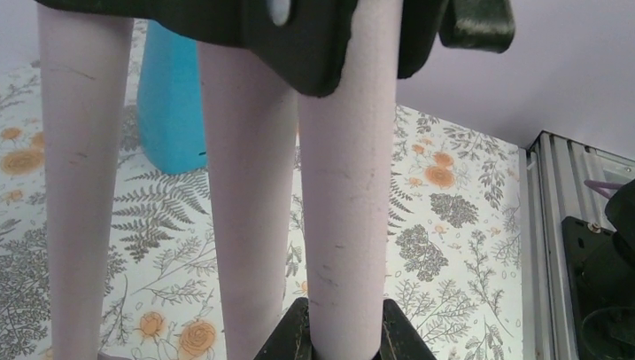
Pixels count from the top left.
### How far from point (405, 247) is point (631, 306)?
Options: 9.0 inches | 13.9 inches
9.0 inches

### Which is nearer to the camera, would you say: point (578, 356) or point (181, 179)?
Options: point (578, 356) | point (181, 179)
point (578, 356)

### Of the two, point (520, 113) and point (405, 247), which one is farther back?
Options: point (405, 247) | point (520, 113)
point (520, 113)

